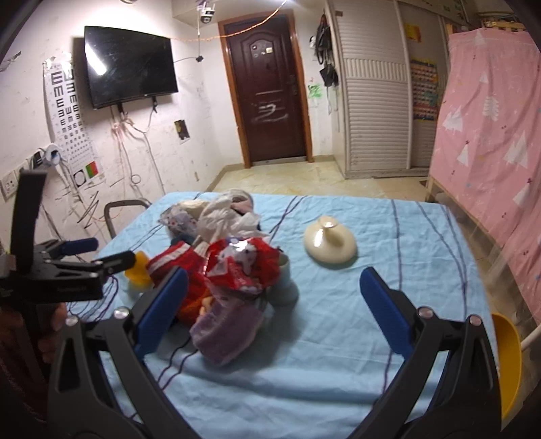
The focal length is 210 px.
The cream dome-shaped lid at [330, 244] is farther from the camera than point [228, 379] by 107 millimeters.
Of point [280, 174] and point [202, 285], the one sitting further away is point [280, 174].
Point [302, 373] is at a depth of 121 millimeters.
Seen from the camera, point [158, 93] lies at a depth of 1179 millimeters.
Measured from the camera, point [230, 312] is 139 millimeters away.
